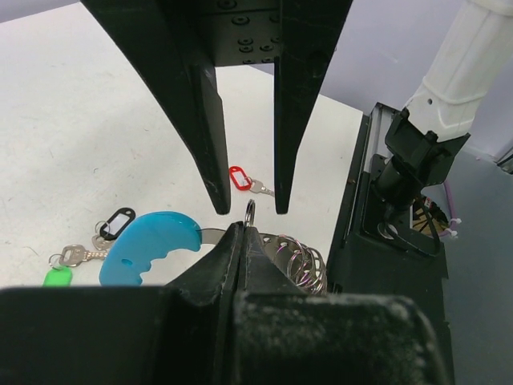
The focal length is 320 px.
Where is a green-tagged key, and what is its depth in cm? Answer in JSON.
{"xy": [58, 277], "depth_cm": 30.0}
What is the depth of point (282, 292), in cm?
7.4
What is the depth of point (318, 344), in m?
0.030
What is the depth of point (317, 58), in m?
0.104
